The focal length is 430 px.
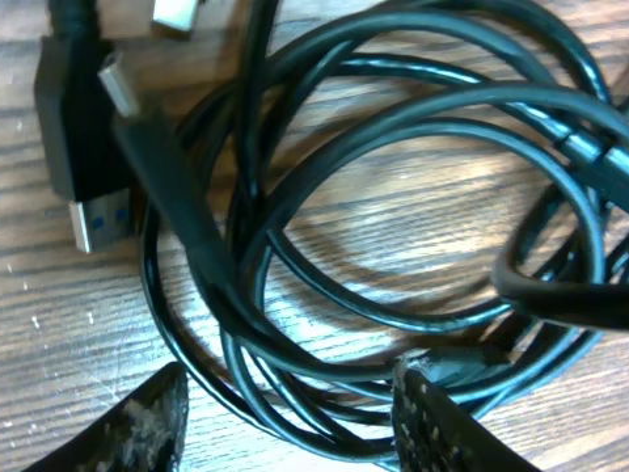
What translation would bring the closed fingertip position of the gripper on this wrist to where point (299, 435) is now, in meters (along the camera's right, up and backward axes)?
(0.000, -0.023, -0.026)

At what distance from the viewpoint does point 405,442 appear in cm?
8.6

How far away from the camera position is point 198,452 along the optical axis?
128 mm

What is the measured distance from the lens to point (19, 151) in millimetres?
87

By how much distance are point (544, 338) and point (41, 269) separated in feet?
0.441

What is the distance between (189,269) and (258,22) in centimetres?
5.8

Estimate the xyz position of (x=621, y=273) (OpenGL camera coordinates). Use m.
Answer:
(0.085, -0.010, -0.120)

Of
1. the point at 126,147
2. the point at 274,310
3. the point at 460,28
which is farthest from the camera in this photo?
the point at 274,310

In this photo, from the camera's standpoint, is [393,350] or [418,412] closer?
[418,412]

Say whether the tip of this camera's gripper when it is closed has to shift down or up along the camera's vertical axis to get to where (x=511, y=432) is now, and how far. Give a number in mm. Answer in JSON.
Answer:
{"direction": "down", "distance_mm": 36}

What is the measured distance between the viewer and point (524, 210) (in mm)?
118

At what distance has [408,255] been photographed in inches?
4.57

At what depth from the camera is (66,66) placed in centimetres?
6.9

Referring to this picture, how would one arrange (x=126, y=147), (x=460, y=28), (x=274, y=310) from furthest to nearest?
1. (x=274, y=310)
2. (x=460, y=28)
3. (x=126, y=147)

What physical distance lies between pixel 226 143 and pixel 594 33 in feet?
0.299

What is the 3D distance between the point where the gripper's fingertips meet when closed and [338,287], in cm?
2.7

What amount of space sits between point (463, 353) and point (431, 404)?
0.175 ft

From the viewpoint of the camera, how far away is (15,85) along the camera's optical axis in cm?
8.3

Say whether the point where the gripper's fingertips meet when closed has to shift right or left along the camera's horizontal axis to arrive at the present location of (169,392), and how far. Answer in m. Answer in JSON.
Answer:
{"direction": "left", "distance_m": 0.023}

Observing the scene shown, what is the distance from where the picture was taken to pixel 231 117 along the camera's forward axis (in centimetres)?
8.8

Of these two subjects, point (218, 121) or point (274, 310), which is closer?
point (218, 121)

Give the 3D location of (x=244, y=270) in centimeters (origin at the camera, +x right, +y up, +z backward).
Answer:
(-1.6, -0.8, -9.6)

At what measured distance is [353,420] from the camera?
12.7 centimetres

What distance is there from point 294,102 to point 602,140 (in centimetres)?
6.5

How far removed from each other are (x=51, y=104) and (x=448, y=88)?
75 millimetres

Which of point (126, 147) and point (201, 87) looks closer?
point (126, 147)

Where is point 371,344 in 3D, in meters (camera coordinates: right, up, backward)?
(0.017, -0.032, -0.125)
